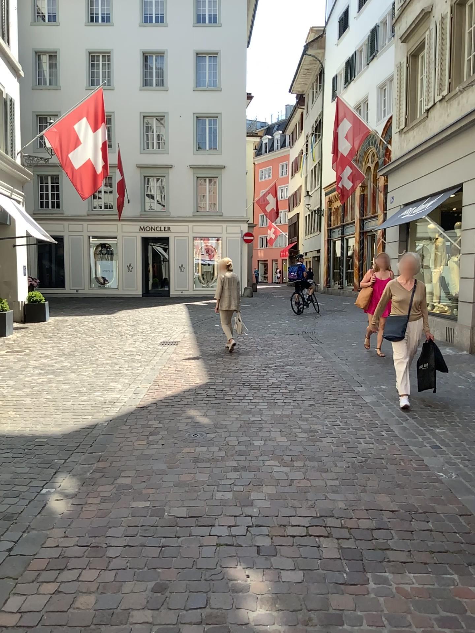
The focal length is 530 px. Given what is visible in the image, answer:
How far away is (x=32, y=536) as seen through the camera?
2.98m

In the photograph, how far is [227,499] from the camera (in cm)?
338

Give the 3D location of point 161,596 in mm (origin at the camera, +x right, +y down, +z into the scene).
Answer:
(-358, 1296, 2428)

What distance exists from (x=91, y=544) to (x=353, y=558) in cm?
141

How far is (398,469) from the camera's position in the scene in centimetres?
393

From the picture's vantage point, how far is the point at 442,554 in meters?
2.81

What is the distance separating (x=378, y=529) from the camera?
305 centimetres

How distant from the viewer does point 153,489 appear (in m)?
3.54

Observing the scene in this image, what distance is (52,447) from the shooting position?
4367 mm

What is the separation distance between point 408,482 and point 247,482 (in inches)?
45.0

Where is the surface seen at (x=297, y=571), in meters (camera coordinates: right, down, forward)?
(0.29, 1.27, 2.61)

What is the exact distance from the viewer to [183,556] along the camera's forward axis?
9.00 feet

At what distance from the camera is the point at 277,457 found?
4086 millimetres

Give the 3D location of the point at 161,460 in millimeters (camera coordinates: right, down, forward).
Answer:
(-598, 1118, 4055)
